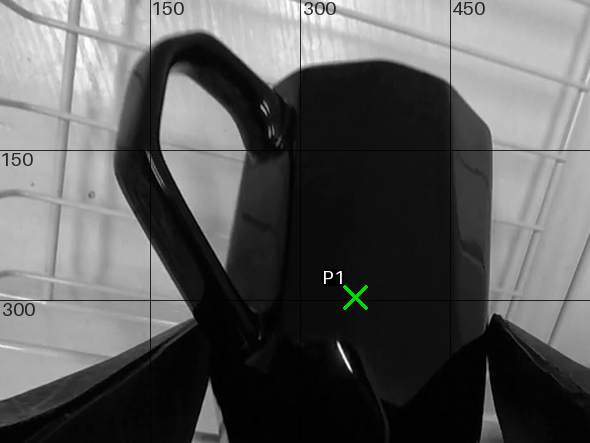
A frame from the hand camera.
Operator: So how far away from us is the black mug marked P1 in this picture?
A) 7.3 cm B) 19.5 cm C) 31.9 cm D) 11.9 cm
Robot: D) 11.9 cm
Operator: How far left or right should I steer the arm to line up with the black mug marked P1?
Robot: right 0.3 cm
